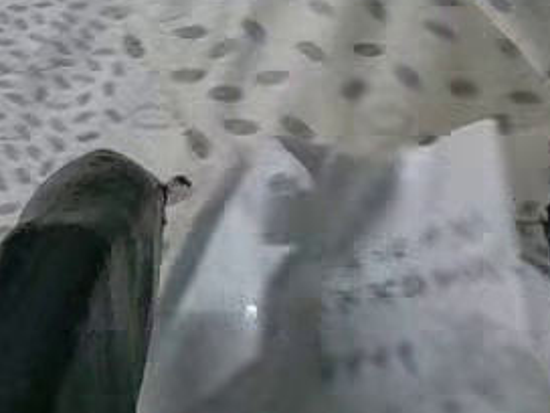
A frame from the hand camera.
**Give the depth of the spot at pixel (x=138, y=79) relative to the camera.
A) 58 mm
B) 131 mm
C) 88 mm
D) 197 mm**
D)

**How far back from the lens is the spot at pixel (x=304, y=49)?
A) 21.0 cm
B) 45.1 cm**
A)

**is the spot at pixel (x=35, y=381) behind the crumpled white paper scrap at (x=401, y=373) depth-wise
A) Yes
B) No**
B)

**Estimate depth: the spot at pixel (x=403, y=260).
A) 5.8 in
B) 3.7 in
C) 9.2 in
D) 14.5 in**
A)

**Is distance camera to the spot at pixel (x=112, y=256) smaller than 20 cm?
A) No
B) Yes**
B)

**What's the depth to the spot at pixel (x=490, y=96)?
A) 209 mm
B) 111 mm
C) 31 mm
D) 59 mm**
A)

